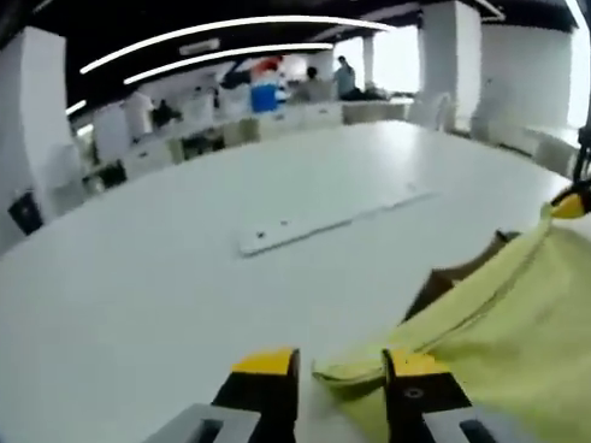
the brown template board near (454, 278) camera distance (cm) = 18.3
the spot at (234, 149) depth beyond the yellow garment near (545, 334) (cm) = 65.4
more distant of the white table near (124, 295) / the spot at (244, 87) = spot at (244, 87)
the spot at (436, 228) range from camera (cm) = 26.3
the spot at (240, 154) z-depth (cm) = 68.9
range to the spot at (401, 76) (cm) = 443.4
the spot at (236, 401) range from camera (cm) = 6.7
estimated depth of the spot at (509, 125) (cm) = 299.1
